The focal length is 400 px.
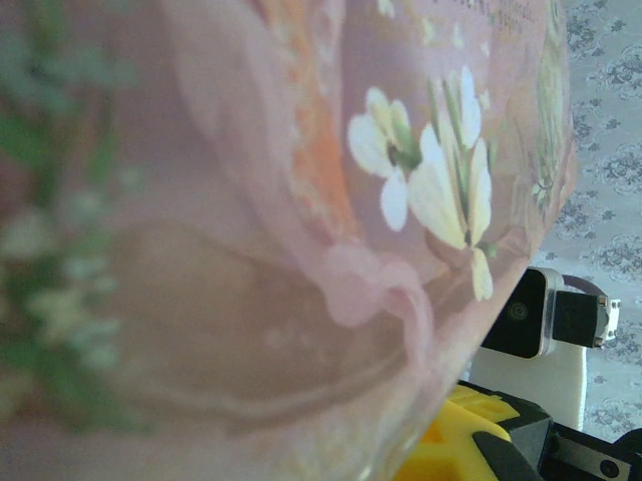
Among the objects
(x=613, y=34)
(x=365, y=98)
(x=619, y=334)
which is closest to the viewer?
(x=365, y=98)

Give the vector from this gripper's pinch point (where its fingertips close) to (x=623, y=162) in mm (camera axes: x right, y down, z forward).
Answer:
(377, -135, 402)

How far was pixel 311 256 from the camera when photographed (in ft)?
0.170

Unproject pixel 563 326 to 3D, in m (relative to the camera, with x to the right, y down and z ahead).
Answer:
(0.106, 0.038, 0.174)

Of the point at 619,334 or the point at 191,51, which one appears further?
the point at 619,334

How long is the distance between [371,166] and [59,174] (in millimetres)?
39

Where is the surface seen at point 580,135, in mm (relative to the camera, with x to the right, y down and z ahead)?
(333, -138, 511)

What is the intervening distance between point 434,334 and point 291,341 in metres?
0.029

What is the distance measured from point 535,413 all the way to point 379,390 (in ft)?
0.385

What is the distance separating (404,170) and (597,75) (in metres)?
0.576

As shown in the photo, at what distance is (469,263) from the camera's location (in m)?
0.077

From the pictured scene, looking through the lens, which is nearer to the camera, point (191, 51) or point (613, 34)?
point (191, 51)

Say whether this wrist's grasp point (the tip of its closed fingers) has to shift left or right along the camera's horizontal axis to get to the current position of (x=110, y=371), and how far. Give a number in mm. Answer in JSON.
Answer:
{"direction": "left", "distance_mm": 22}

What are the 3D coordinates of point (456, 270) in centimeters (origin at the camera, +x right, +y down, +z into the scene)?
(2.4, 0.5, 7.3)

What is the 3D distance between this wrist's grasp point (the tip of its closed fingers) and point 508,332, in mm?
124

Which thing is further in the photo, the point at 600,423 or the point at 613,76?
the point at 600,423

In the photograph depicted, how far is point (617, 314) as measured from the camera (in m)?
0.189

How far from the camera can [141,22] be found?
0.040 m

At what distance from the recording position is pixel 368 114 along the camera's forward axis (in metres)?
0.059

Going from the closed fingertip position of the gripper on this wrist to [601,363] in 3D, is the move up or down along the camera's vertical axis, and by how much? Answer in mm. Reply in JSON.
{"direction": "down", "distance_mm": 135}

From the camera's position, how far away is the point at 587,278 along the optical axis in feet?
1.751

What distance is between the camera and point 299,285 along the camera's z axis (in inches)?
1.99

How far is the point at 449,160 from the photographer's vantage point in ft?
0.236

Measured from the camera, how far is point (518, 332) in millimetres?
179

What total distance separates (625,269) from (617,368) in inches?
5.52

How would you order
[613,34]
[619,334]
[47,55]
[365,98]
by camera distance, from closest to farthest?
[47,55]
[365,98]
[613,34]
[619,334]

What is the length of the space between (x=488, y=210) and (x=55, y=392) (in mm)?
79
